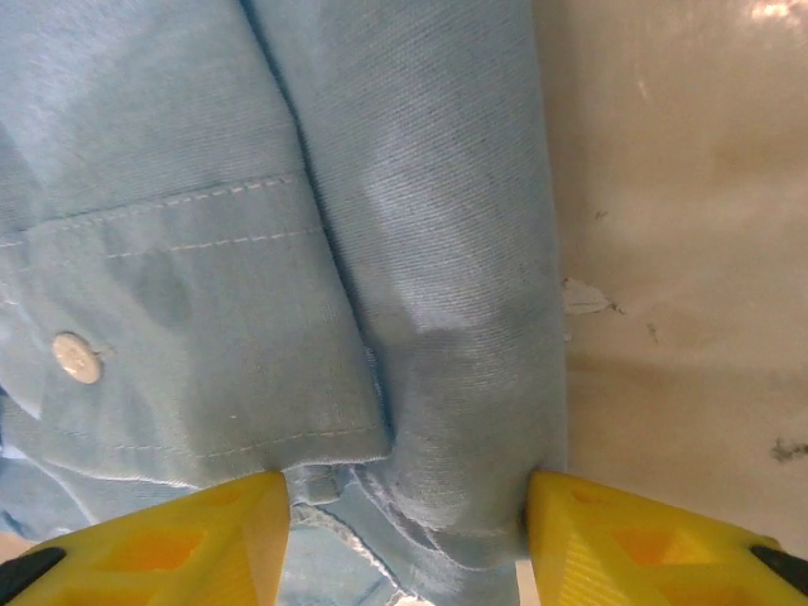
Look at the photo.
Question: In a selfie-style mirrored version of this photo, is the blue cloth at x=279, y=202 on the right side?
Answer: yes

Question: Should the camera swing right or left to carry the small white button at x=73, y=354 away from the centre of the view?
Answer: right

Question: In a 180-degree rotated copy of this photo, is the gripper to the left of the small white button at x=73, y=354?
Answer: yes

